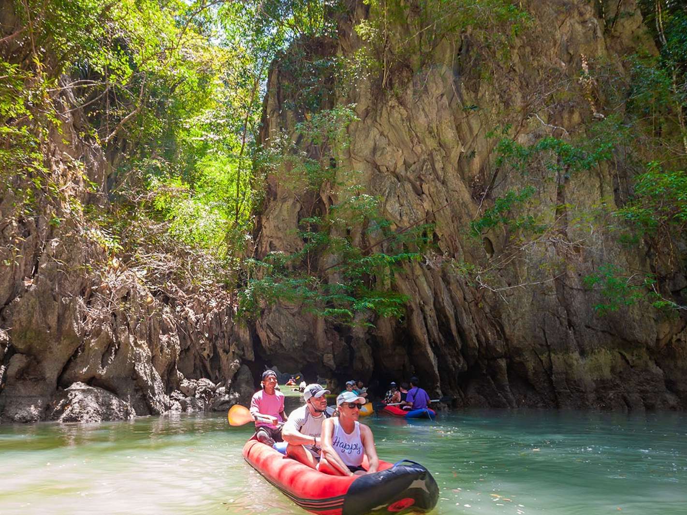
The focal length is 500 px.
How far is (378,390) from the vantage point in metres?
18.9

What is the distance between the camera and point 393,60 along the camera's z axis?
56.1 feet

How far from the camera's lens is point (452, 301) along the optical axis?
625 inches

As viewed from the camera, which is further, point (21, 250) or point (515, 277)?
point (515, 277)

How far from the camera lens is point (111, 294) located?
11475 millimetres

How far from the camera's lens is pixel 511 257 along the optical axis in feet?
50.8

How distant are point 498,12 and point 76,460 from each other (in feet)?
52.5

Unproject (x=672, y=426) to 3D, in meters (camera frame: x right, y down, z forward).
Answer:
(6.60, 3.42, 10.90)

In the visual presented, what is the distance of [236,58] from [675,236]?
14661 millimetres

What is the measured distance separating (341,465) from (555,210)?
13204 millimetres

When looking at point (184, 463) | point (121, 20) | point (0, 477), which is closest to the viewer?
point (0, 477)

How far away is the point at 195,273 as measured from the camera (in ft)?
46.7

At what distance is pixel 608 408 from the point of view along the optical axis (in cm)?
1450

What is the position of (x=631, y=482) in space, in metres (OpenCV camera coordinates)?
(2.97, 2.34, 5.55)

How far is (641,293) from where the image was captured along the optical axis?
14196 millimetres

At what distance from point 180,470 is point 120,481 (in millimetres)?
894

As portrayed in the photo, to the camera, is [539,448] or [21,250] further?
[21,250]

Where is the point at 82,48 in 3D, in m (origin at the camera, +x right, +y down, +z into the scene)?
(-5.97, -4.78, 10.96)

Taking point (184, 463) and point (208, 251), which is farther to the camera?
point (208, 251)

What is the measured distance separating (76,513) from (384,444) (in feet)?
17.7

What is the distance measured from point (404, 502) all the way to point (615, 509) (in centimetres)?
196

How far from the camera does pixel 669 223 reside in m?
14.7

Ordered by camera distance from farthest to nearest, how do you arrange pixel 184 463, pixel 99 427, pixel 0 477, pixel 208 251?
pixel 208 251 > pixel 99 427 > pixel 184 463 > pixel 0 477
